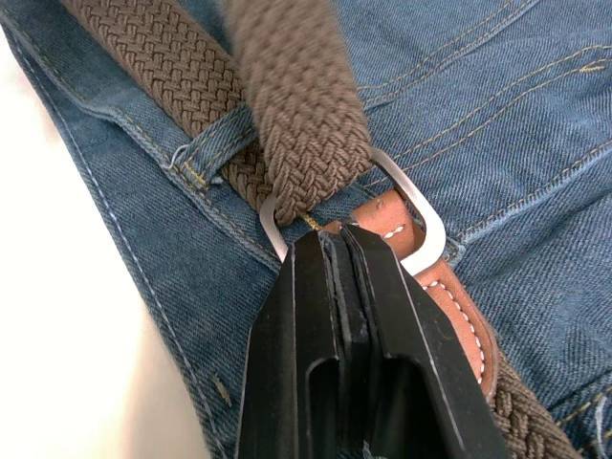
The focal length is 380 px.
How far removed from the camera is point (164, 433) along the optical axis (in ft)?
0.308

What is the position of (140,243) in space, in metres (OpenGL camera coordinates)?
(-0.051, -0.005, -0.116)

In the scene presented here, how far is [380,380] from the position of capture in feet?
0.193

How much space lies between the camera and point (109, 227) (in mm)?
122

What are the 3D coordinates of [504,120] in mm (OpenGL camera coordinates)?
(70, 38, -131)

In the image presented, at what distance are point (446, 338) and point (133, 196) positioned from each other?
106 millimetres

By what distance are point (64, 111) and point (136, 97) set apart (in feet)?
0.114

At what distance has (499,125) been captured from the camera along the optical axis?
0.130 m

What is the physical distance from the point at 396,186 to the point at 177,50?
0.092 meters

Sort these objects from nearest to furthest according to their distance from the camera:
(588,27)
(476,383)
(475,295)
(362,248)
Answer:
(476,383), (362,248), (475,295), (588,27)

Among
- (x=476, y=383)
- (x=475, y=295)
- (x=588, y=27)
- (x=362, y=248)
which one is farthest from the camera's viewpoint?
(x=588, y=27)

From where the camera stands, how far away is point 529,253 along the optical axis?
10.7 centimetres

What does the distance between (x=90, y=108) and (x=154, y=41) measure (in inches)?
1.39

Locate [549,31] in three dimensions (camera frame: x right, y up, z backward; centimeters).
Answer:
(10.4, 8.4, -15.9)

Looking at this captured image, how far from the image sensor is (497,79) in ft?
0.466

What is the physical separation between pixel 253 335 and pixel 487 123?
4.46 inches

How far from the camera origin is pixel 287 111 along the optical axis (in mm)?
102

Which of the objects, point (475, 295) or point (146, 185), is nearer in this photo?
point (475, 295)

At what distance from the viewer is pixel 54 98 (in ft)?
0.503

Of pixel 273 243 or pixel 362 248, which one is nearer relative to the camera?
pixel 362 248

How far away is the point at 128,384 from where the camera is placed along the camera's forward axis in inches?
3.94

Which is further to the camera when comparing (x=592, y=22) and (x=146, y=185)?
(x=592, y=22)
